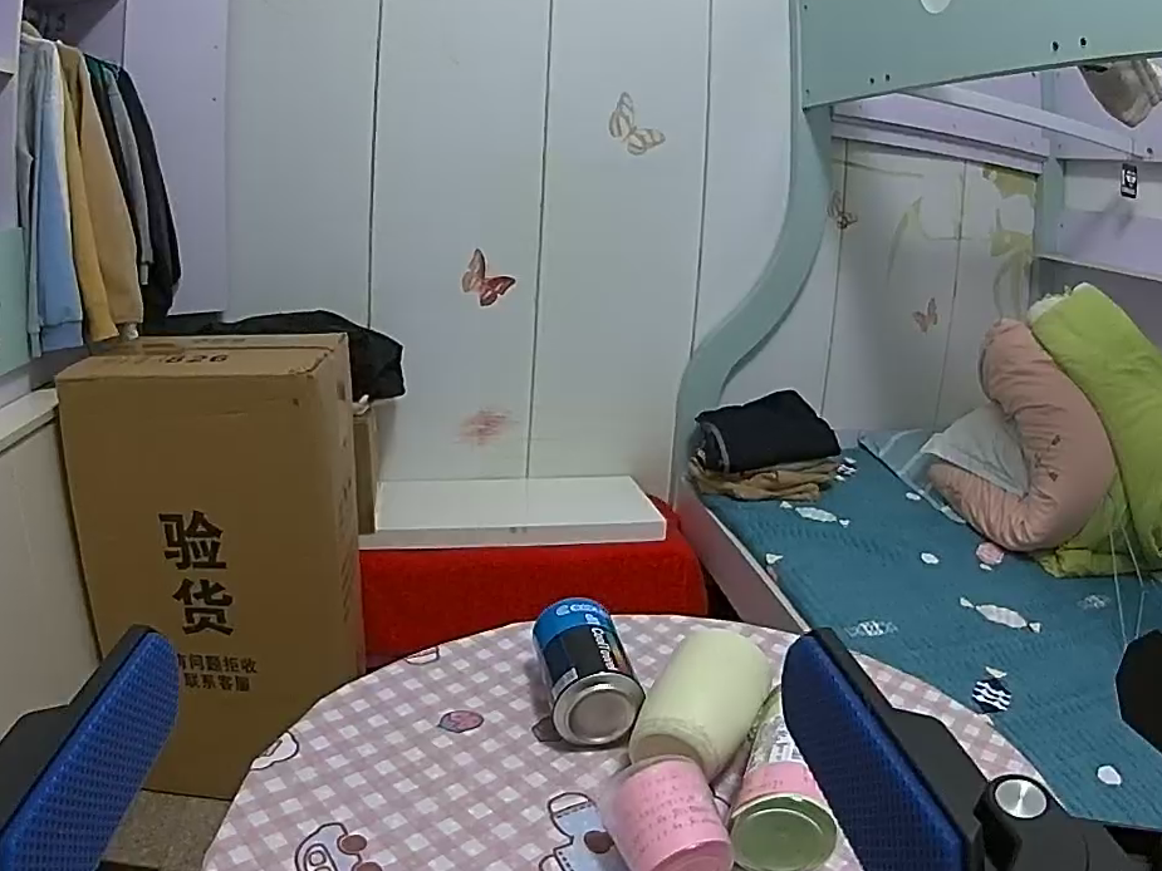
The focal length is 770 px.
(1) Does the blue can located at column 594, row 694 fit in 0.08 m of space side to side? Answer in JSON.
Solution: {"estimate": true}
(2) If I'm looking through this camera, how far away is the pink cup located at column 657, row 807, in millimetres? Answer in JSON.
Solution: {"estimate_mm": 374}
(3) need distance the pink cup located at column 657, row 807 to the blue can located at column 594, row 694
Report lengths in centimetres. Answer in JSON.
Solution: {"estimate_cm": 11.7}
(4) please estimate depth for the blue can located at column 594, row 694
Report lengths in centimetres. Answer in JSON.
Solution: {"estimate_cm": 48.6}
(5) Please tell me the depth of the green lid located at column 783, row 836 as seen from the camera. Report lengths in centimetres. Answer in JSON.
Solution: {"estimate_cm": 36.0}
